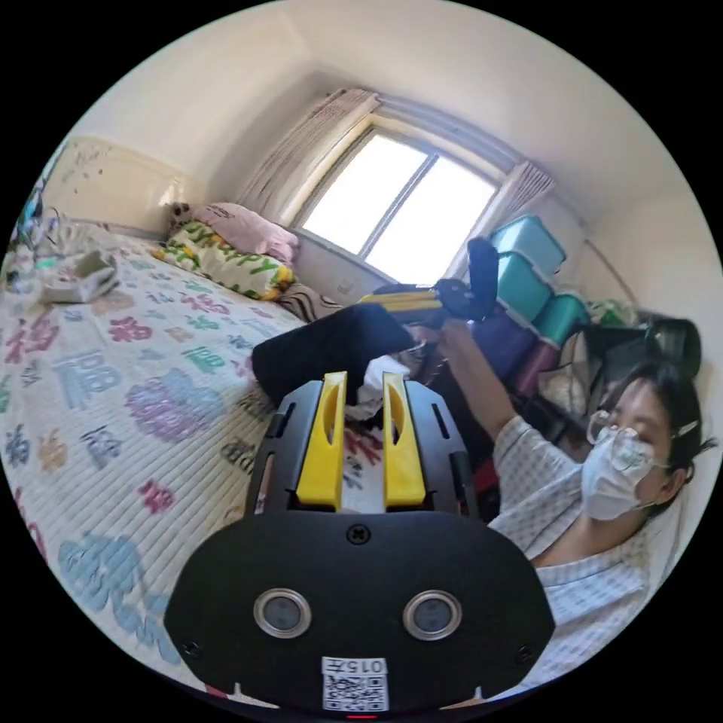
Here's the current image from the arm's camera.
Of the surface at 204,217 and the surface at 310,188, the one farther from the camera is the surface at 310,188.
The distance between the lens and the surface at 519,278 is 3.3 ft.
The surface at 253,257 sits 4.1 ft from the camera.
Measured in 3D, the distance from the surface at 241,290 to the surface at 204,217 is 2.9 ft.
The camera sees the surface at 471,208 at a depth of 5.4 ft.
